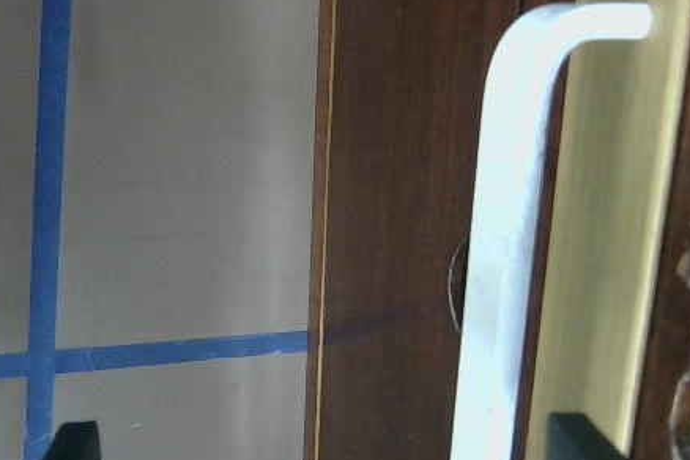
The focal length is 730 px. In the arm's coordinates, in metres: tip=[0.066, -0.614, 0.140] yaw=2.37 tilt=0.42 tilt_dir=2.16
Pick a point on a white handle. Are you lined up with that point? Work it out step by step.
White handle: at (534, 46)
Going straight down, the gripper lands at: (152, 257)
Gap right in the picture ≈ 0.040 m
Gap up in the picture ≈ 0.082 m
Picture right, in the arm's axes = (cos(yaw), sin(yaw)) = (cos(2.37), sin(2.37)) = (-0.717, 0.697)
Picture up, in the arm's axes = (-sin(yaw), cos(yaw)) = (-0.697, -0.717)
Move = gap right * picture right + gap up * picture up = 0.040 * (-0.717, 0.697) + 0.082 * (-0.697, -0.717) = (-0.086, -0.031) m
Goal = tip + move = (0.066, -0.614) + (-0.086, -0.031) = (-0.020, -0.645) m
Length of the move = sqrt((-0.086)^2 + (-0.031)^2) = 0.091 m
Lined up (within 0.02 m)? 0.091 >= 0.02, so no
